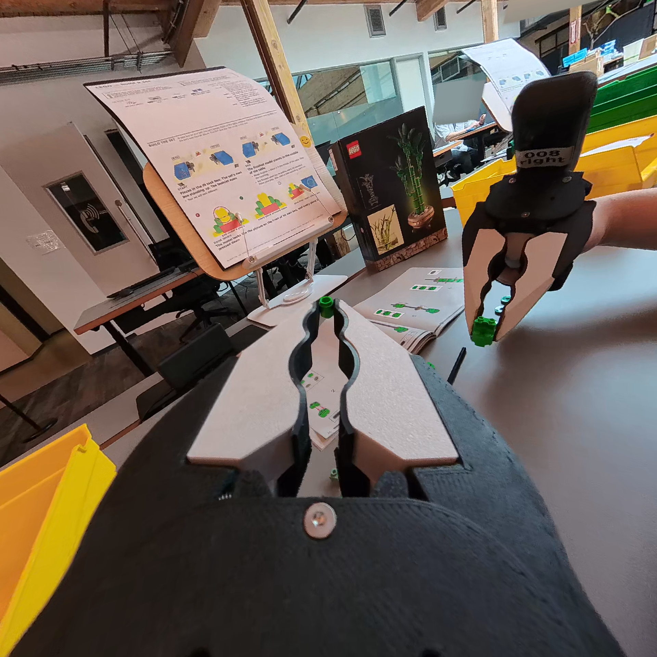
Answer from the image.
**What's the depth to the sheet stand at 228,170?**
approximately 20 in

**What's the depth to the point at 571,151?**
approximately 9 in

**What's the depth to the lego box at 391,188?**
approximately 22 in

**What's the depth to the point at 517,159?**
approximately 10 in

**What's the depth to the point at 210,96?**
approximately 20 in

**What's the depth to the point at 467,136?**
approximately 143 in

